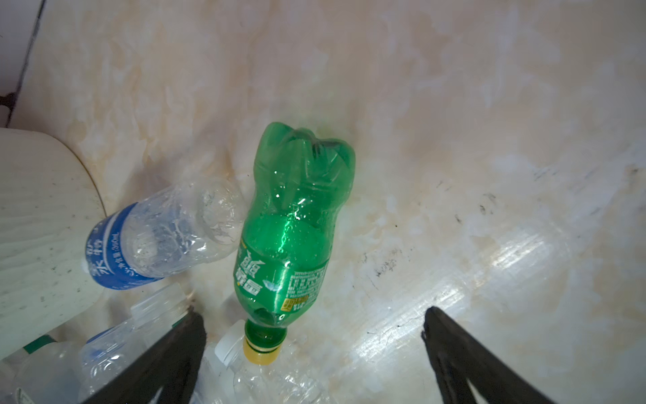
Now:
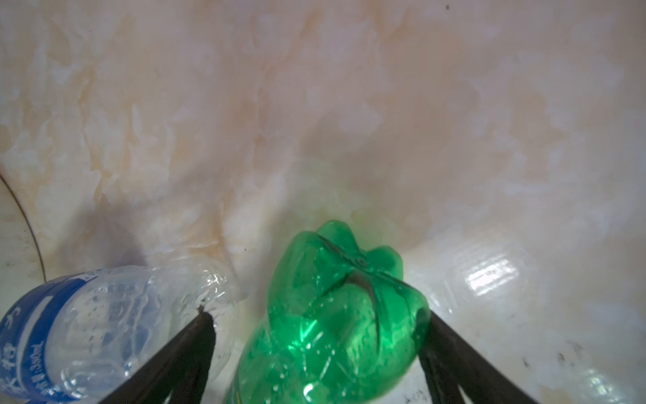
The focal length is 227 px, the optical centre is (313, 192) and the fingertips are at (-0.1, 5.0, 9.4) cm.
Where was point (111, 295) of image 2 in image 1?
[157, 203]
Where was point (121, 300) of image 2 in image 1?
[163, 203]
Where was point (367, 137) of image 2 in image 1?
[320, 71]
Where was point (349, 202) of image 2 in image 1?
[314, 121]
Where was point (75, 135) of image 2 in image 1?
[128, 117]
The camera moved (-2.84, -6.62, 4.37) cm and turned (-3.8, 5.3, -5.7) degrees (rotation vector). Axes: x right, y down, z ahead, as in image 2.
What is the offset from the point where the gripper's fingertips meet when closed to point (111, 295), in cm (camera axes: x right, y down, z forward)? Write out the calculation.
Same point in image 1: (157, 203)
Lens distortion: small
With the camera's turn undone = (157, 203) rotated by (3.8, -5.3, 5.7) degrees = (124, 170)
Disparity in y = 170 - 295 = -125 px
Pixels from centre = 170 - 192 = -22 px
Depth = (focal length * move down - pixels from centre * move ahead) / disparity = (227 * (-6.62) - (-22) * 4.37) / (-125) = (-1502.74 - (-96.14)) / (-125) = -1406.6 / (-125) = 11.3 cm
Right of the camera ≈ -10.1 cm
Down from the camera ≈ 4.8 cm
From the fingertips = (right, down, depth) - fingertips = (-10.1, 4.8, 11.3) - (-0.1, 5.0, 9.4) = (-10.0, -0.2, 1.9) cm
Would closing now pinch that exact spot? no
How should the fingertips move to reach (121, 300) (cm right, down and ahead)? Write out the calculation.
Same point in image 1: (163, 203)
Lens distortion: small
With the camera's turn undone = (163, 203) rotated by (3.8, -5.3, 5.7) degrees = (131, 171)
Disparity in y = 171 - 300 = -129 px
Pixels from centre = 171 - 192 = -21 px
Depth = (focal length * move down - pixels from centre * move ahead) / disparity = (227 * (-6.62) - (-21) * 4.37) / (-129) = (-1502.74 - (-91.77)) / (-129) = -1410.97 / (-129) = 10.9 cm
Right of the camera ≈ -9.2 cm
Down from the camera ≈ 4.9 cm
From the fingertips = (right, down, depth) - fingertips = (-9.2, 4.9, 10.9) - (-0.1, 5.0, 9.4) = (-9.1, -0.1, 1.5) cm
Would closing now pinch that exact spot? no
